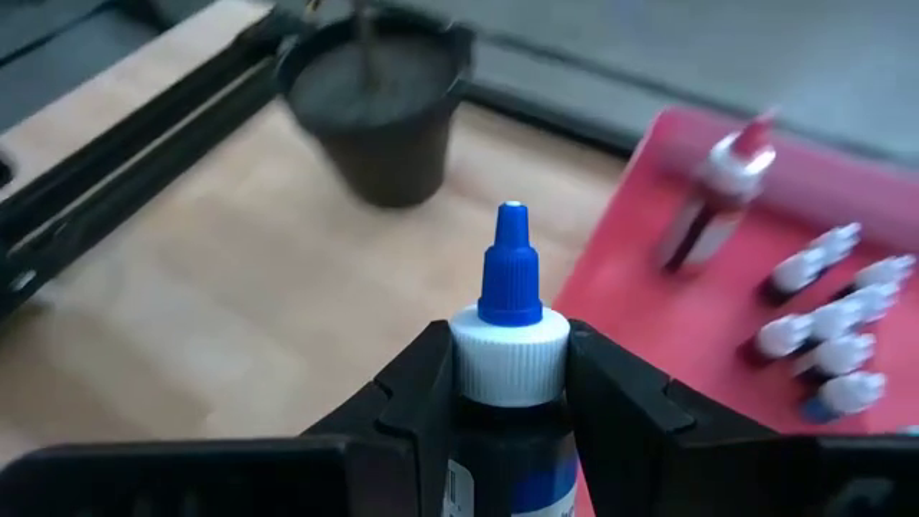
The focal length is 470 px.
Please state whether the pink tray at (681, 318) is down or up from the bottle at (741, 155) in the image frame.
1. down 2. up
1

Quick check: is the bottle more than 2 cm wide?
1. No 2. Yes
2

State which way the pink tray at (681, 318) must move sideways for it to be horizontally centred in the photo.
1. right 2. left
2

